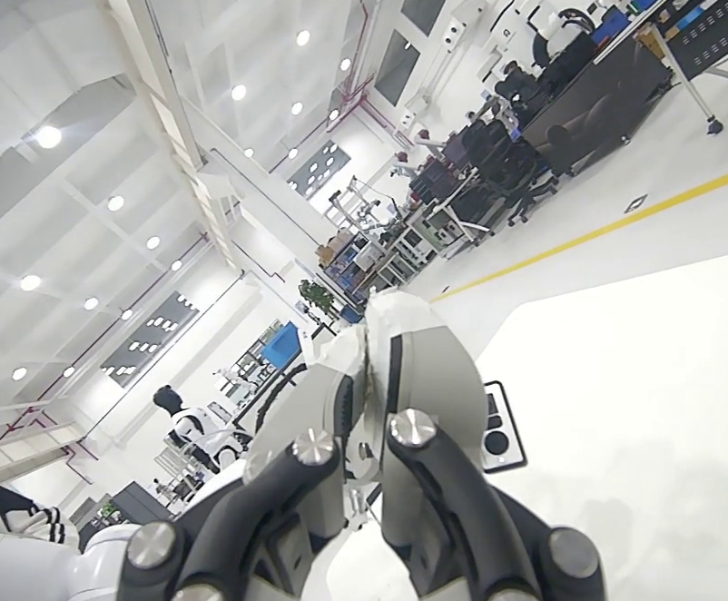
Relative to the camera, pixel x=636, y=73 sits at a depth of three hundred ninety-six centimetres.
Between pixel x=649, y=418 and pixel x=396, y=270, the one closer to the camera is pixel x=649, y=418.
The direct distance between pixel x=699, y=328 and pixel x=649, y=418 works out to eleven centimetres.
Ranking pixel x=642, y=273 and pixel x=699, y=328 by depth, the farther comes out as pixel x=642, y=273.
